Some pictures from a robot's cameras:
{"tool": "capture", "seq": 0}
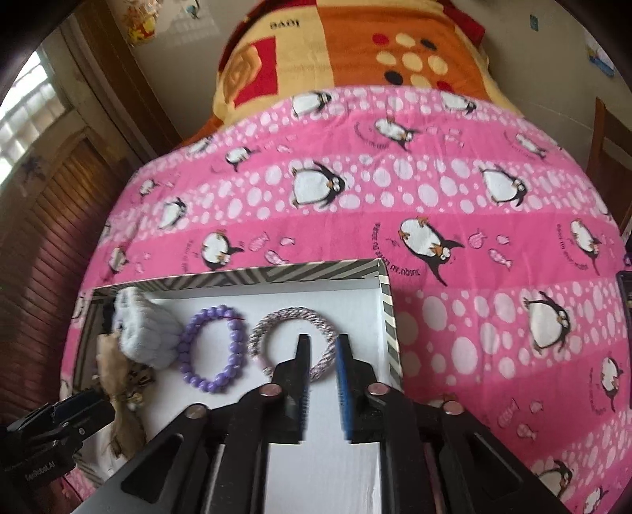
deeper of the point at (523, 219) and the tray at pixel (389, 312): point at (523, 219)
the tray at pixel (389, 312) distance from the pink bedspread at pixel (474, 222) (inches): 5.0
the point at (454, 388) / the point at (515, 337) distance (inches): 2.4
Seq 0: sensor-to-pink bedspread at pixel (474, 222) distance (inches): 6.9
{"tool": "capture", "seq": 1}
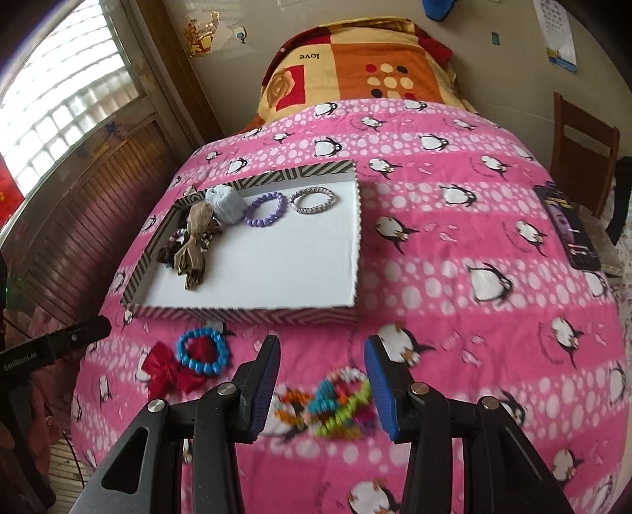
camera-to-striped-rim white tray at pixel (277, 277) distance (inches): 10.5
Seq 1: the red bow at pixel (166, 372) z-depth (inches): 8.3
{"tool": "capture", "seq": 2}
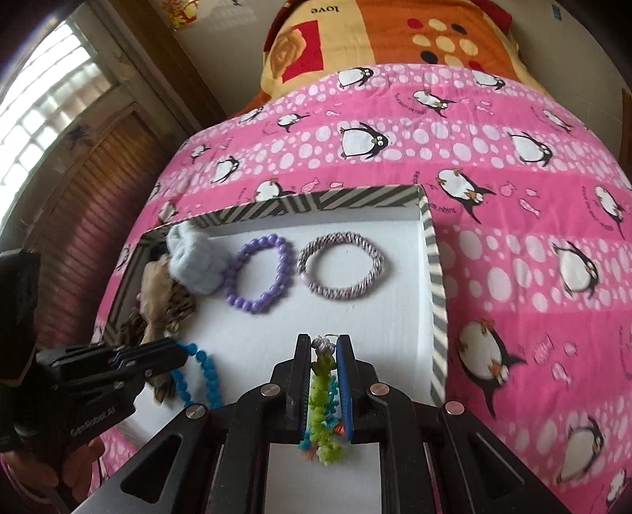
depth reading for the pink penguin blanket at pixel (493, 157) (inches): 6.6
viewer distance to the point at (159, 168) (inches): 19.7
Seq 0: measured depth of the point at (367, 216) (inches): 8.0
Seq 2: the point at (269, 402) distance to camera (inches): 2.6
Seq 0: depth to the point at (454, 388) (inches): 5.1
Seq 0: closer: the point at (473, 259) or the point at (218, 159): point at (473, 259)
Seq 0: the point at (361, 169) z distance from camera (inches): 8.6
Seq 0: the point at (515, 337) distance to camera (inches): 5.1
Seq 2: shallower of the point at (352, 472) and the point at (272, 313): point at (352, 472)
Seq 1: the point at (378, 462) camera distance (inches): 5.7
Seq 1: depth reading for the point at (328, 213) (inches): 12.0
